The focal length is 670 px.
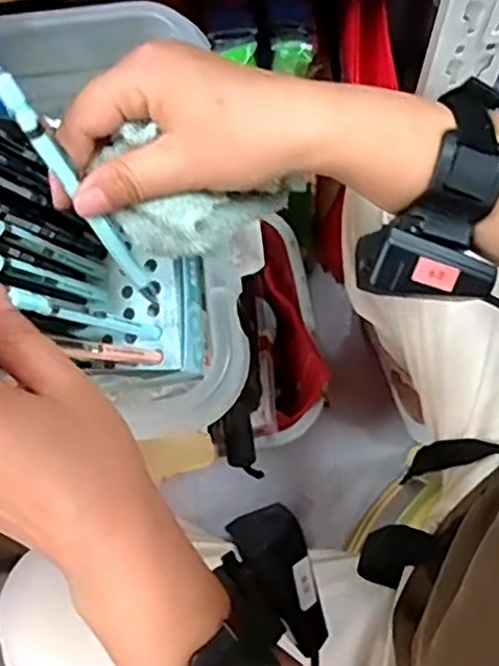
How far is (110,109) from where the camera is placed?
30.8 cm

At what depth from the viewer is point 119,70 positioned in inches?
11.81

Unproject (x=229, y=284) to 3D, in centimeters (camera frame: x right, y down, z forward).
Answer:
(-1.2, -3.0, 43.1)

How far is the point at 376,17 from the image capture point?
0.68 meters

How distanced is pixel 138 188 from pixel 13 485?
5.71 inches

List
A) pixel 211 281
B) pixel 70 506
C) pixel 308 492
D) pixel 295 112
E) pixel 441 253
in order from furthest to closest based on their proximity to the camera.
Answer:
pixel 308 492, pixel 211 281, pixel 441 253, pixel 295 112, pixel 70 506

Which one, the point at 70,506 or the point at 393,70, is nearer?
the point at 70,506

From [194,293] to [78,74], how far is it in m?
0.19

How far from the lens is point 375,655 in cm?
47.1

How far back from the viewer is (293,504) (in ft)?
3.04

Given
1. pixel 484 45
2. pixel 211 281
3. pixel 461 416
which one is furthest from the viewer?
pixel 484 45

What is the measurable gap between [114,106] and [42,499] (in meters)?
0.17

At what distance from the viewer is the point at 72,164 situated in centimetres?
31.7

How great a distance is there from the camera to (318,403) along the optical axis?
719mm

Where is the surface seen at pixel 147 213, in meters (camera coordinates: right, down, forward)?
(-0.049, -0.057, 0.332)

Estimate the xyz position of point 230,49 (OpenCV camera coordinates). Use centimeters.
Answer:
(-1.9, -29.7, 72.5)

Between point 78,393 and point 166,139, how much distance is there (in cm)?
12.0

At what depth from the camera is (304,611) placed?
30.8 centimetres

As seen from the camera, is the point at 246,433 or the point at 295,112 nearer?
the point at 295,112

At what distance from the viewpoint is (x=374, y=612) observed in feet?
1.61

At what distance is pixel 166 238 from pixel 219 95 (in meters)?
0.07

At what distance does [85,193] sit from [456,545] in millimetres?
302

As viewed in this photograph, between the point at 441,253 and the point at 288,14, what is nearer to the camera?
the point at 441,253
